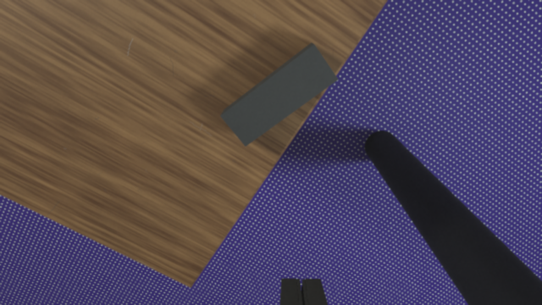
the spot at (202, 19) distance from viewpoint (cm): 23.8
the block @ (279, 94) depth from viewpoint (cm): 23.6
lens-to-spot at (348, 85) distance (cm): 93.5
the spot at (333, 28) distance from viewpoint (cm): 23.9
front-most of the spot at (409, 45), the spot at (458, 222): spot at (458, 222)
